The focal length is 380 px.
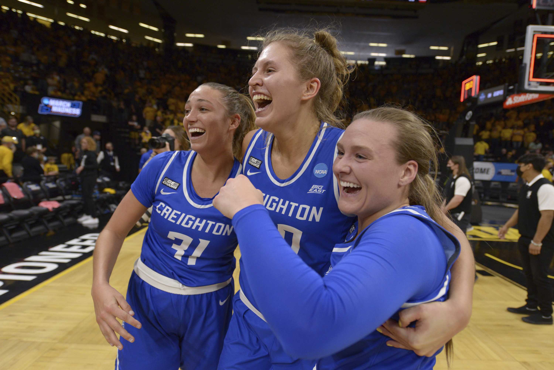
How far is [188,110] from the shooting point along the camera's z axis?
181 centimetres

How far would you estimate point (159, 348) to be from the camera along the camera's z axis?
1.63 m

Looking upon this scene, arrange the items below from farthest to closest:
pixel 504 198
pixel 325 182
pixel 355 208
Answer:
pixel 504 198
pixel 325 182
pixel 355 208

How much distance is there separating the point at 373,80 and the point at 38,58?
50.8 feet

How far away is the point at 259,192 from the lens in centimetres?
94

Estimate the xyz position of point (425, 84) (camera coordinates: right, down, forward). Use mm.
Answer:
(7829, -5302, 20078)

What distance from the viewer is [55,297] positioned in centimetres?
406

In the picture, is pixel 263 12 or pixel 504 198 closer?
pixel 504 198

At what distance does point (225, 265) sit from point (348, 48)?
21.4 m

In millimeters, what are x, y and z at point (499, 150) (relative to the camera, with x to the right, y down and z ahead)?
(8763, -1352, 15055)

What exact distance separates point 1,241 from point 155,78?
1343 cm

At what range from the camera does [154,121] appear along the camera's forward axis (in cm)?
1420

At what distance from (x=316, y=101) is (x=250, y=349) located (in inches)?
39.2

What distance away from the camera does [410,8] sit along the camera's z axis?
16.9 meters

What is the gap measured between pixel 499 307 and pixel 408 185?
13.7ft

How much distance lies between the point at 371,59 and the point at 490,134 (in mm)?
7981

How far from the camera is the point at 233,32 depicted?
19.9m

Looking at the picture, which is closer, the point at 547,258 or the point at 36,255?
the point at 547,258

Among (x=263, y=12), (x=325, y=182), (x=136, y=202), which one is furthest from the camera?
(x=263, y=12)

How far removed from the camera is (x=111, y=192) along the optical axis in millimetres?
9164

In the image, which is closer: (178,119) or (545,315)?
(545,315)

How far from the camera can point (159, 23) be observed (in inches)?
765

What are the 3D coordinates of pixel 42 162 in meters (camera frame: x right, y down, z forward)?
(-5.20, -0.49, 8.45)
